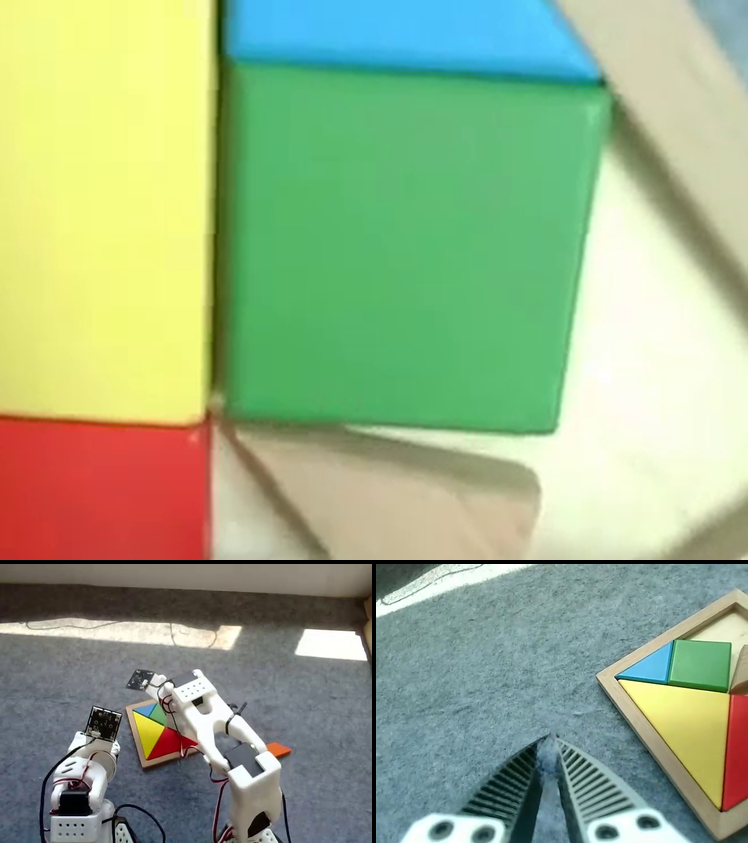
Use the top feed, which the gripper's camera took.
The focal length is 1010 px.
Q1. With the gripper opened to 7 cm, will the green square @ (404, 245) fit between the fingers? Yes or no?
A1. yes

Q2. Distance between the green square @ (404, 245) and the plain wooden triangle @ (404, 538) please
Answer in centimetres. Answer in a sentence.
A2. The actual distance between the green square @ (404, 245) and the plain wooden triangle @ (404, 538) is close to 3.4 cm.

